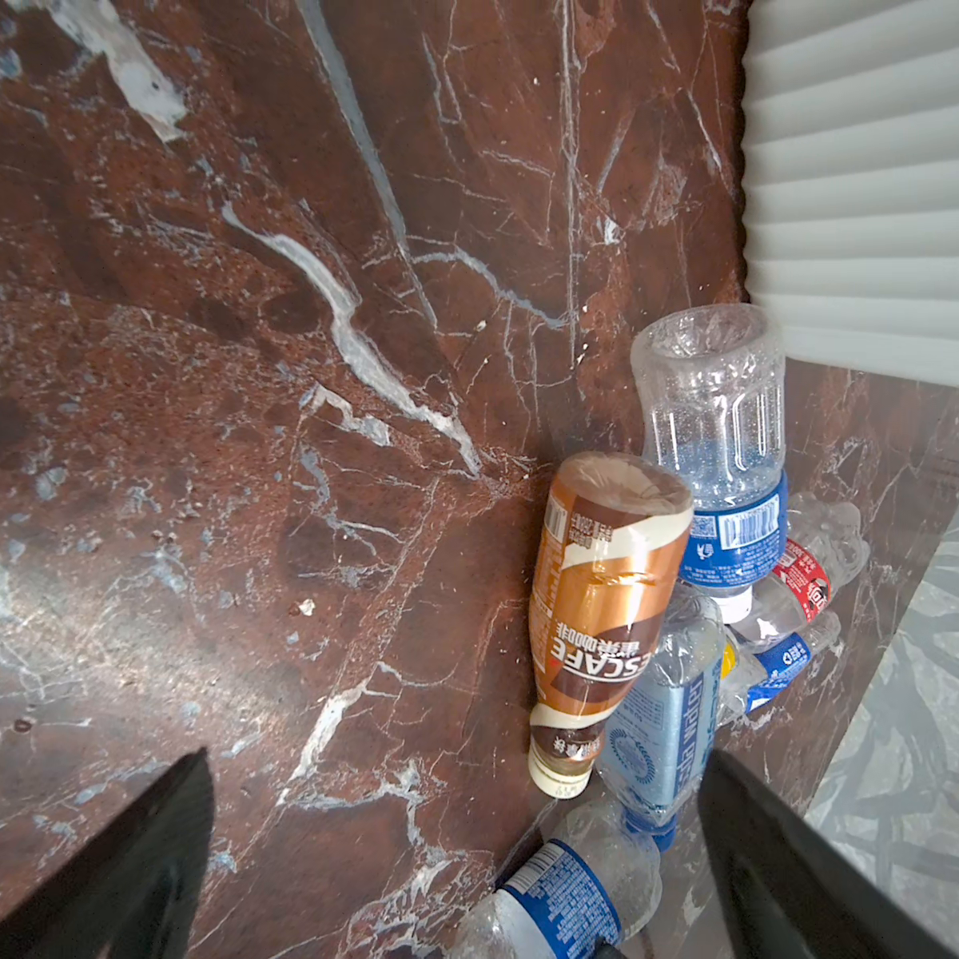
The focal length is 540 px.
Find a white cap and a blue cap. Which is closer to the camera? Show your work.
White cap: at (561, 784), depth: about 27.6 cm
Blue cap: at (635, 824), depth: about 30.4 cm
Compare the depths: 27.6 < 30.4
Closer to the camera: white cap
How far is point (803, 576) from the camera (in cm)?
32.5
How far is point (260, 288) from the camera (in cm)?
16.2
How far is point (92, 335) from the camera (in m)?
0.141
